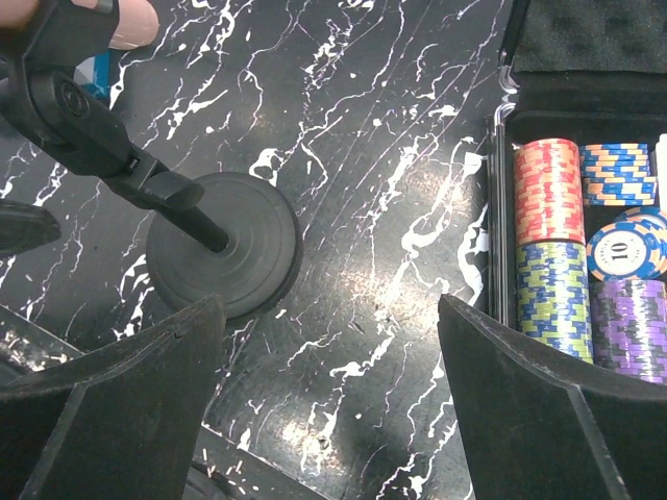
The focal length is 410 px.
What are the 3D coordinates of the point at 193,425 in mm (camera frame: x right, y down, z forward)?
(-41, 50, 118)

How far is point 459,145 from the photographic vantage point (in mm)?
312

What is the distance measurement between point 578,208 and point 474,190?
0.243 ft

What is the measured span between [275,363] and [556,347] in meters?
0.175

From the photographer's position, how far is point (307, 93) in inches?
13.20

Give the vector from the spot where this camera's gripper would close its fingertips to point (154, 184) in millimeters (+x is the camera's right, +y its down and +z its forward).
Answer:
(-67, -46, 7)

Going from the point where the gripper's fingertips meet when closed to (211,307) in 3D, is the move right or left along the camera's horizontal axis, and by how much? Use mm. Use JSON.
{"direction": "left", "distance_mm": 39}

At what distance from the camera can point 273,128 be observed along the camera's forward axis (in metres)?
0.330

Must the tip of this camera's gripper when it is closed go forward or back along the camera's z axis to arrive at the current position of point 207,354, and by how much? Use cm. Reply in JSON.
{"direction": "back", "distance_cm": 1.8}

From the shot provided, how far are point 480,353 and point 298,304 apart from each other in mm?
195

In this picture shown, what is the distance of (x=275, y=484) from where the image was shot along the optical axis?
27.1 centimetres

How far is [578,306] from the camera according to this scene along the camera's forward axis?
231mm

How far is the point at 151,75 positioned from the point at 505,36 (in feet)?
0.938

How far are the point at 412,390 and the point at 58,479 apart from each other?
0.233m

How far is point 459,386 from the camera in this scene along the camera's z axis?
12.5 centimetres

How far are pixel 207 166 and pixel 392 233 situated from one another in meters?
0.156

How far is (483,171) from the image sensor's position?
30.6 cm

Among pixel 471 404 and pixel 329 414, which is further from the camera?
pixel 329 414

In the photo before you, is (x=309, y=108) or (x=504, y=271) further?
(x=309, y=108)

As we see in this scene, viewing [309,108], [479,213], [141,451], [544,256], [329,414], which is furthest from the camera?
[309,108]

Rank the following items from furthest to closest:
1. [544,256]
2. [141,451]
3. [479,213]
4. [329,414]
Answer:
1. [479,213]
2. [329,414]
3. [544,256]
4. [141,451]

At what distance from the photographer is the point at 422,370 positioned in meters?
0.272

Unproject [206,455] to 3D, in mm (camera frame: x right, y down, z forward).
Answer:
(-89, 142, 285)

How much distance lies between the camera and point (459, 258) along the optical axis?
0.290 meters

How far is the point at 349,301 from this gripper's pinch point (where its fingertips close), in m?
0.140

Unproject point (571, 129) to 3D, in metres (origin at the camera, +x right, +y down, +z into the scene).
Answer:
(0.158, -0.083, 0.269)

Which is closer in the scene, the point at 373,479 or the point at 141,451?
the point at 141,451
